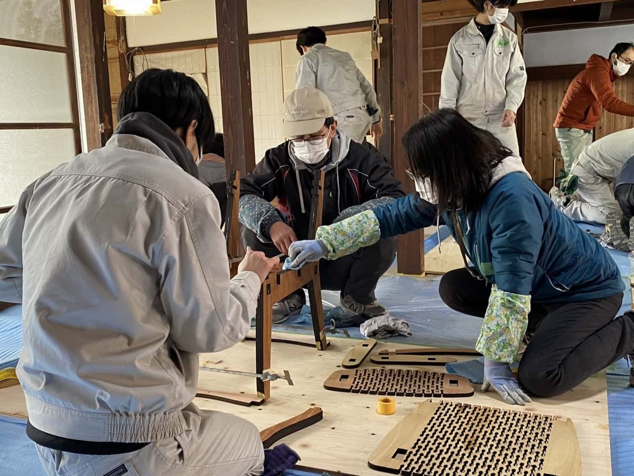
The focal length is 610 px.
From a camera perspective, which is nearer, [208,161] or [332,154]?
[332,154]

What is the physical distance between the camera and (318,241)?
2.33 metres

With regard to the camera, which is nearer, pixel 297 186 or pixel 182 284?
pixel 182 284

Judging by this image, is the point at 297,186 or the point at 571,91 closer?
the point at 297,186

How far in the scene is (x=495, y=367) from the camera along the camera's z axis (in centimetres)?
201

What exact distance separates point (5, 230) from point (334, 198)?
1694mm

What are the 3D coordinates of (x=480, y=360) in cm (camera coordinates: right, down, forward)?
(60, 45, 225)

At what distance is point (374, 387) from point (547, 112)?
6.67 metres

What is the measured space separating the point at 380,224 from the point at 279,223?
1.62 ft

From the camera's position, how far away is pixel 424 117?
2.00 metres

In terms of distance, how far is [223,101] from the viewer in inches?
159

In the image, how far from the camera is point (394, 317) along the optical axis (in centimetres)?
295

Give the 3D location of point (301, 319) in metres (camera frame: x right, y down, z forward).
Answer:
(-0.07, 0.39, 2.97)

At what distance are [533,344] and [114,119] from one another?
6060mm

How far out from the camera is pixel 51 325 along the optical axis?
3.48 ft

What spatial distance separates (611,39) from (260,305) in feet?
23.0

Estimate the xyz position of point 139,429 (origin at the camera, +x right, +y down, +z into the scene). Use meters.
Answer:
(-0.32, 0.35, 1.11)

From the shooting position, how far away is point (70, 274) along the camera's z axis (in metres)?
1.06

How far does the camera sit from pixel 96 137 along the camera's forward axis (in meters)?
4.29

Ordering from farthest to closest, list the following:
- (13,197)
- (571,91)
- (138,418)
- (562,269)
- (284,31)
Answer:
1. (284,31)
2. (571,91)
3. (13,197)
4. (562,269)
5. (138,418)

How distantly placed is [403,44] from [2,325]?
2651 millimetres

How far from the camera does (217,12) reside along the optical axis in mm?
3936

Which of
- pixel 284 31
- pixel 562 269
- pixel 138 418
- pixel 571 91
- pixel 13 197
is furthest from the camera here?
pixel 284 31
